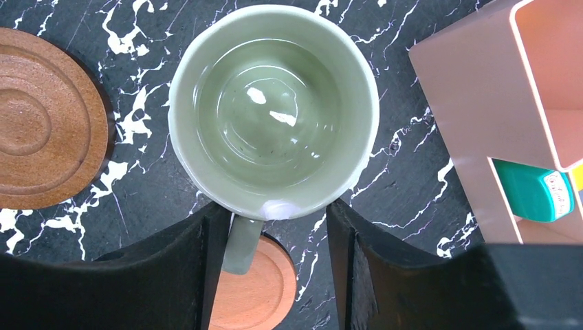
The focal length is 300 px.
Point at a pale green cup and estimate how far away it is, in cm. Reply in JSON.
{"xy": [273, 118], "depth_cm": 13.7}
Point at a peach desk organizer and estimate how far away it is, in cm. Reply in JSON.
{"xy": [498, 64], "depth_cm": 14.4}
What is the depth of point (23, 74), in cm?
17.7
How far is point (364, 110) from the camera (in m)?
0.115
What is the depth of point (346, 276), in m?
0.090
